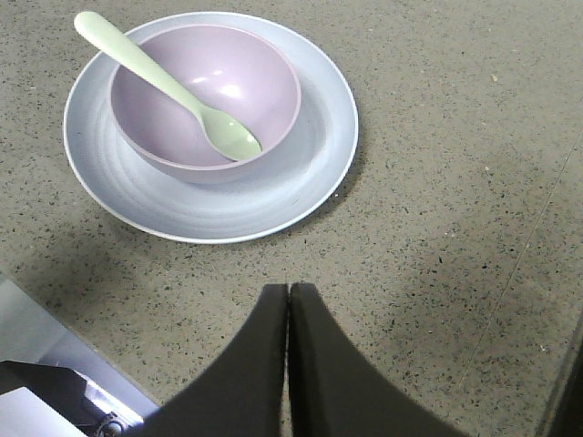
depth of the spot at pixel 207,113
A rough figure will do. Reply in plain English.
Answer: Somewhere near 0.33 m.
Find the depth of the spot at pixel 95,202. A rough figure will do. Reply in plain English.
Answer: Close to 0.32 m.
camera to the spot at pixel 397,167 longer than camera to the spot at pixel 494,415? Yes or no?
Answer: yes
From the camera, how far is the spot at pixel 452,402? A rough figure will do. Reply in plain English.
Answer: 0.28 m or so.
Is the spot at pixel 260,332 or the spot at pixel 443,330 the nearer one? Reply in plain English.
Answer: The spot at pixel 260,332 is nearer the lens.
